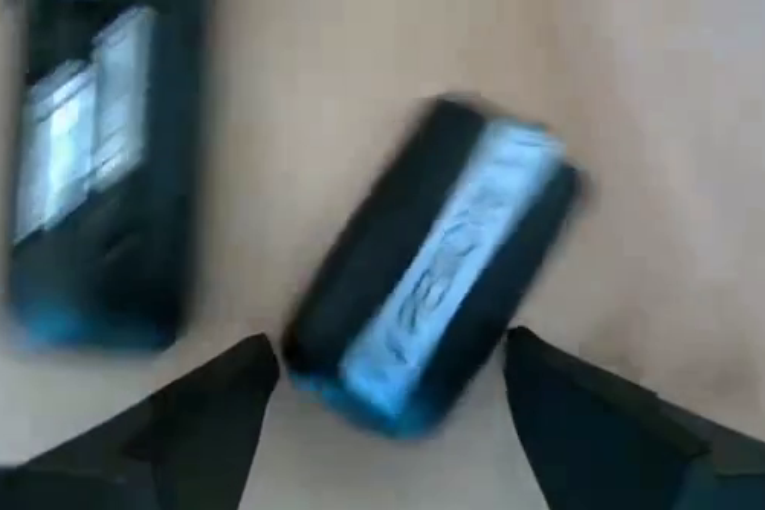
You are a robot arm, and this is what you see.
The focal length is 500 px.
Measured from the fingertips, the battery at (446,307) is 1in away.
